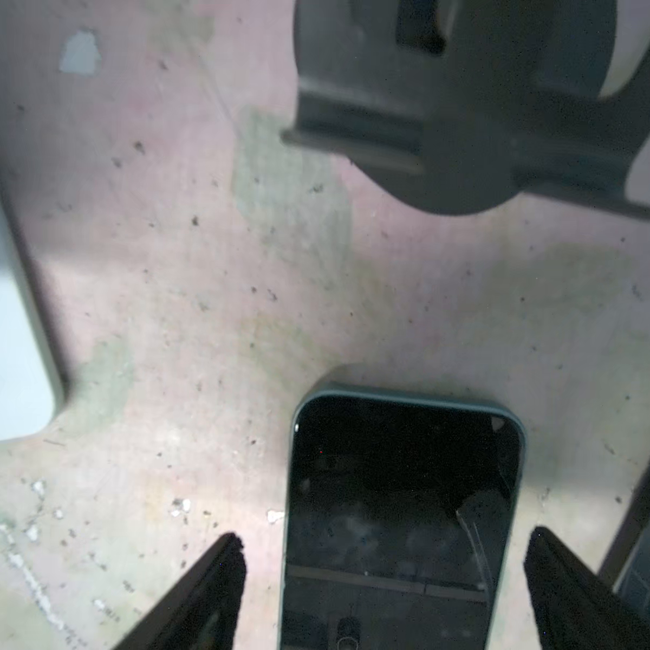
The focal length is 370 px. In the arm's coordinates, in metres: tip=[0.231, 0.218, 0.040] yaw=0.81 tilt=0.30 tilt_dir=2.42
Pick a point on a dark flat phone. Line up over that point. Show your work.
Dark flat phone: pixel (402, 507)
Going straight down, the gripper lands at: (376, 496)
Offset right in the picture ≈ 0.008 m
Offset up in the picture ≈ -0.004 m
Picture right, in the arm's axes = (cos(yaw), sin(yaw)) = (cos(0.81), sin(0.81)) = (0.689, 0.724)
Picture up, in the arm's axes = (-sin(yaw), cos(yaw)) = (-0.724, 0.689)
Move = offset right × picture right + offset up × picture up = 0.008 × (0.689, 0.724) + (-0.004) × (-0.724, 0.689) = (0.008, 0.003) m
New position = tip + move = (0.231, 0.218) + (0.008, 0.003) = (0.239, 0.221) m
Distance to move = √(0.008² + 0.003²) = 0.009 m
Lined up already (within 0.02 m)? 0.009 < 0.02, so yes
